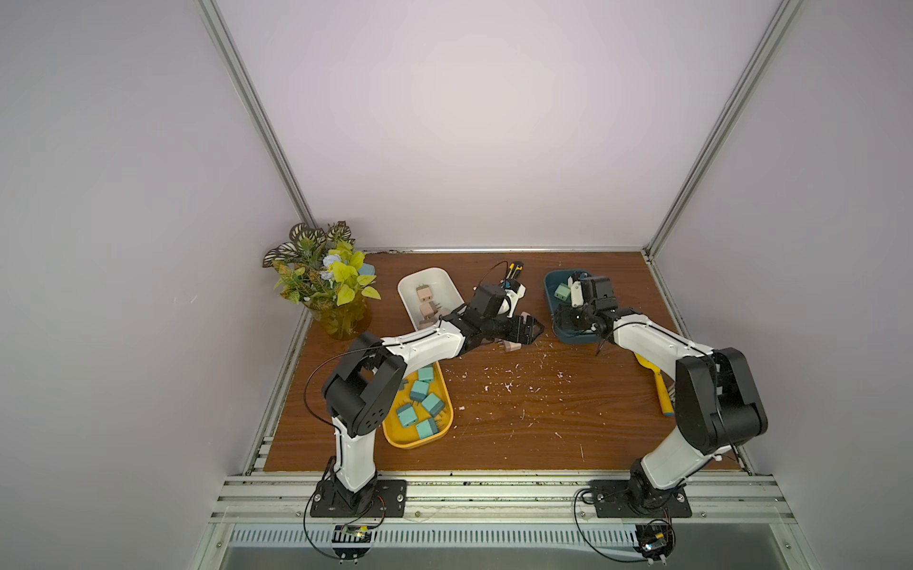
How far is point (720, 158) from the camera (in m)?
0.937
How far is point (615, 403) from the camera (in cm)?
87.9
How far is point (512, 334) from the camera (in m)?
0.802
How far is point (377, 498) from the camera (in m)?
0.749
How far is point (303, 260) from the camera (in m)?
0.937
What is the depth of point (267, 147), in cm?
92.6
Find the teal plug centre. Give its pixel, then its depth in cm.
(419, 390), 88.7 cm
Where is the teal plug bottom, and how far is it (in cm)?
(433, 404), 85.6 cm
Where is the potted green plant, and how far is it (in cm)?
(324, 270), 84.8 cm
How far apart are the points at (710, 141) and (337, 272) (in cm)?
103.3
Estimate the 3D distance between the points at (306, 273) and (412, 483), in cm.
57.1
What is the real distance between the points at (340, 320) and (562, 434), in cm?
67.5
